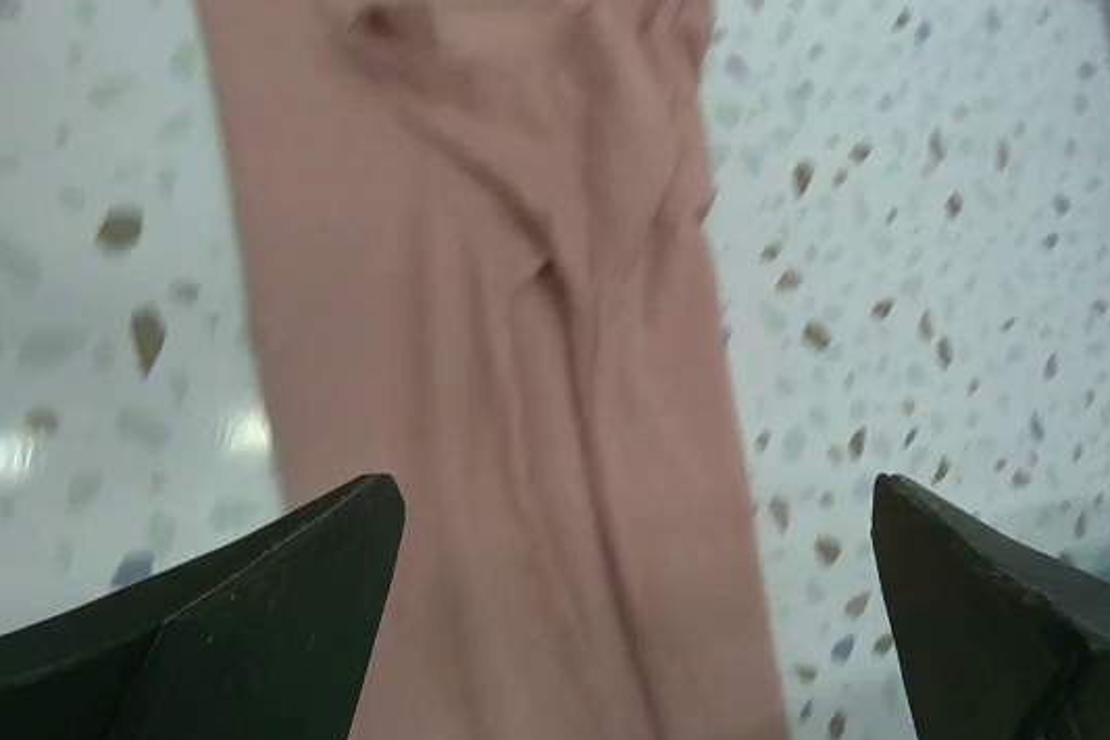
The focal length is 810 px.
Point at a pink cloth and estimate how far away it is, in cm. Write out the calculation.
Location: (459, 53)
Opposite edges: (263, 376), (718, 325)
Size in pixels = sqrt((718 - 263)**2 + (376 - 325)**2) = 458 px
True size ~ 23.1 cm
Distance = focal length * true size / size in pixels = 810 * 23.1 / 458 = 40.9 cm
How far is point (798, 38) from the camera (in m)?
0.534
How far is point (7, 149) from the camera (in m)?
0.306
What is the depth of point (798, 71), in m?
0.529
